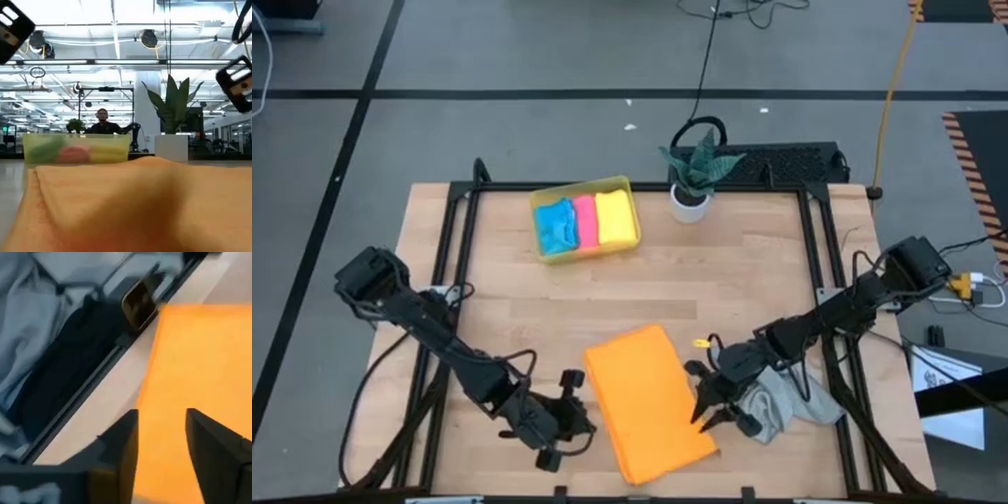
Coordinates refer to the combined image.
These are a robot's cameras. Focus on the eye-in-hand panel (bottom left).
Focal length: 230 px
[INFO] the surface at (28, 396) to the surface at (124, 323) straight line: 0.415 m.
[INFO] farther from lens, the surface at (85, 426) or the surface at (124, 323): The surface at (124, 323).
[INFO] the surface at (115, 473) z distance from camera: 0.053 m.
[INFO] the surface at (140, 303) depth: 0.251 m.
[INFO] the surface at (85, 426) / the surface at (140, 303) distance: 0.144 m.
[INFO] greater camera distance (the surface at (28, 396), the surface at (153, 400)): The surface at (28, 396).
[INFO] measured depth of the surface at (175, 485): 0.160 m.
